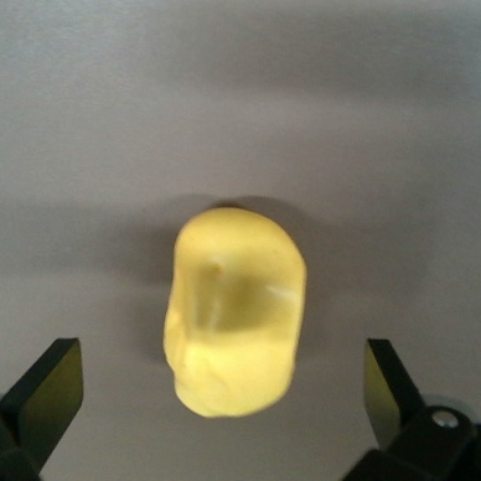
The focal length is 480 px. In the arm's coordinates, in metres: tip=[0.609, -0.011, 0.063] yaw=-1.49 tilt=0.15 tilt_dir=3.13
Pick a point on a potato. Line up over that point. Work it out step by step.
Potato: at (236, 309)
Where the gripper would land: (225, 360)
Offset right in the image ≈ 0.005 m
Offset up in the image ≈ 0.019 m
Image right, in the arm's axes = (cos(yaw), sin(yaw)) = (cos(-1.49), sin(-1.49)) = (0.081, -0.997)
Image up, in the arm's axes = (-sin(yaw), cos(yaw)) = (0.997, 0.081)
Move = offset right * image right + offset up * image up = 0.005 * (0.081, -0.997) + 0.019 * (0.997, 0.081) = (0.019, -0.003) m
Target = tip + move = (0.609, -0.011) + (0.019, -0.003) = (0.628, -0.014) m
Length of the move = sqrt(0.019^2 + (-0.003)^2) = 0.019 m
Lined up already (within 0.02 m)? 0.019 < 0.02, so yes
